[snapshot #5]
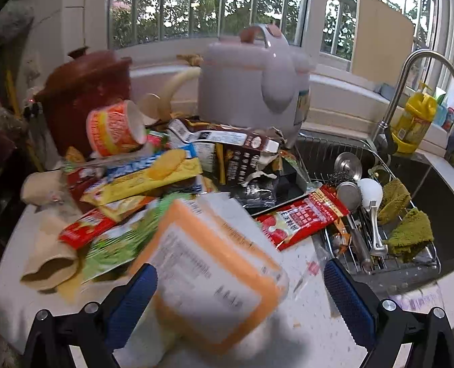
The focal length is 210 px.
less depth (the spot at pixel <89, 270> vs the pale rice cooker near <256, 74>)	the spot at pixel <89, 270>
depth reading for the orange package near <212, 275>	127 mm
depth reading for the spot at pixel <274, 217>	251 mm
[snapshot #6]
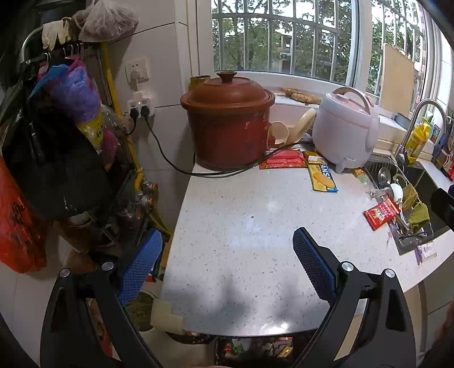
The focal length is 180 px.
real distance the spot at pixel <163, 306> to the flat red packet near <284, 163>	434 mm
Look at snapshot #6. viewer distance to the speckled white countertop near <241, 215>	352 mm
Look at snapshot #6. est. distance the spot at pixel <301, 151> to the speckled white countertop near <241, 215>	297 mm
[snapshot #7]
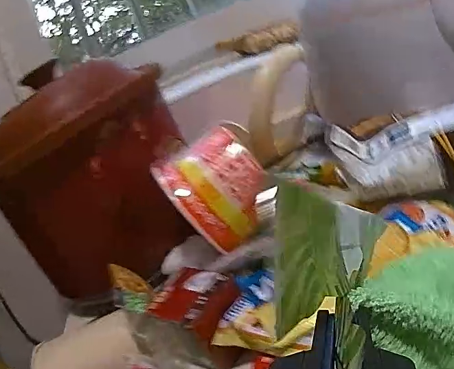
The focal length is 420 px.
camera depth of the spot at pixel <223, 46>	592 mm
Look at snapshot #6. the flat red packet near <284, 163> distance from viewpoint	457 mm
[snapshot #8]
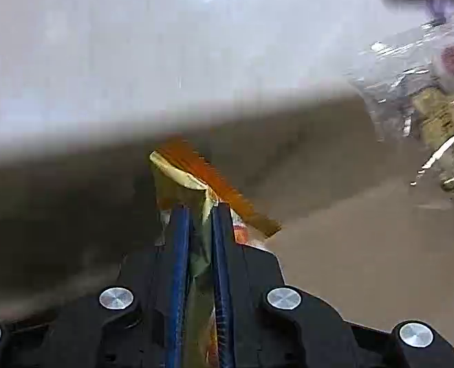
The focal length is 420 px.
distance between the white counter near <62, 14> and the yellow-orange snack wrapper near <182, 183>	178 mm
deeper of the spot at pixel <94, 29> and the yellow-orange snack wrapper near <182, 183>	the spot at pixel <94, 29>
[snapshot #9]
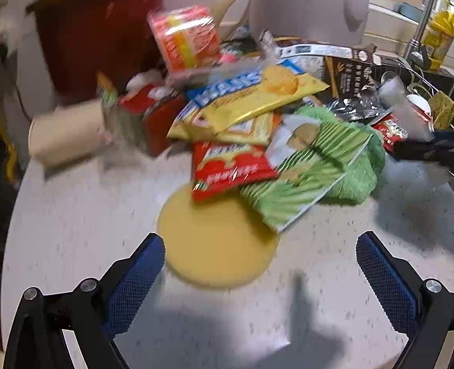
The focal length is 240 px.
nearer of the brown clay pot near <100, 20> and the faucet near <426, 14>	the brown clay pot
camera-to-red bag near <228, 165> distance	175 mm
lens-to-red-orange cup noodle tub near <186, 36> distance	213 mm
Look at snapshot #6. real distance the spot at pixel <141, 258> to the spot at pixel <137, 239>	808 mm
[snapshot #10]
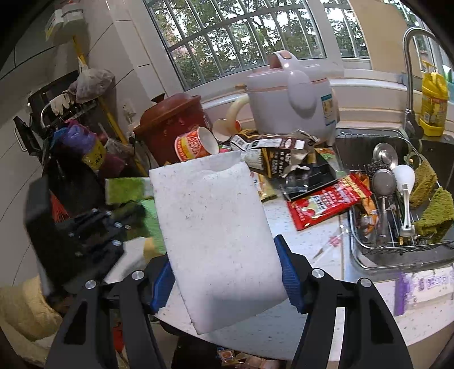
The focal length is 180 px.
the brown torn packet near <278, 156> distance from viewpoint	274 mm
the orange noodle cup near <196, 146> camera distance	359 mm
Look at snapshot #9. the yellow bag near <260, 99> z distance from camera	212 mm
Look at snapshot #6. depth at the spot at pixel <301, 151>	500 mm
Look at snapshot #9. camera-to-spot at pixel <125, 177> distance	220 mm
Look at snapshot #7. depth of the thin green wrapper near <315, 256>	125 mm
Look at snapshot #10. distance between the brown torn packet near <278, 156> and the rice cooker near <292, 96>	123 mm
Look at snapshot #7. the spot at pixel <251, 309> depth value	252 mm
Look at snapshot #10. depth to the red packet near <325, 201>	234 mm
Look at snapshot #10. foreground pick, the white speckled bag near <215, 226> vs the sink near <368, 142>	the white speckled bag
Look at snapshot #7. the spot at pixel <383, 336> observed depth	112 mm
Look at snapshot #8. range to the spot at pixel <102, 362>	65 mm
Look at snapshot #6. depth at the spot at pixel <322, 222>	326 mm
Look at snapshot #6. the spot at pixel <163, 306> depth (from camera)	215 mm
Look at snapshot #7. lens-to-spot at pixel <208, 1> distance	761 mm
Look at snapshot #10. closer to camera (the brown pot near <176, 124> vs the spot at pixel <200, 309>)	the spot at pixel <200, 309>
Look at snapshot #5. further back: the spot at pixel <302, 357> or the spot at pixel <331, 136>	the spot at pixel <331, 136>
